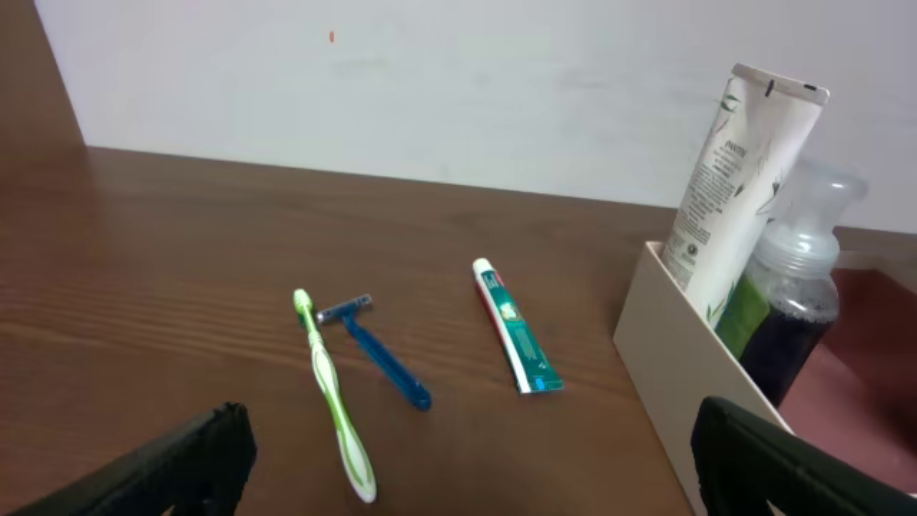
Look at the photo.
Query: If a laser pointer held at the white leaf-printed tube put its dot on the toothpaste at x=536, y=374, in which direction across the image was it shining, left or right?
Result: Left.
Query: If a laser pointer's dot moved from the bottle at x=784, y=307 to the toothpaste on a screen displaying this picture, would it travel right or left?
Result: Left.
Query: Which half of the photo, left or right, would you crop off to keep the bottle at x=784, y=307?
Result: Left.
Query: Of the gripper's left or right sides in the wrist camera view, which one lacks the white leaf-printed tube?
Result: Left.
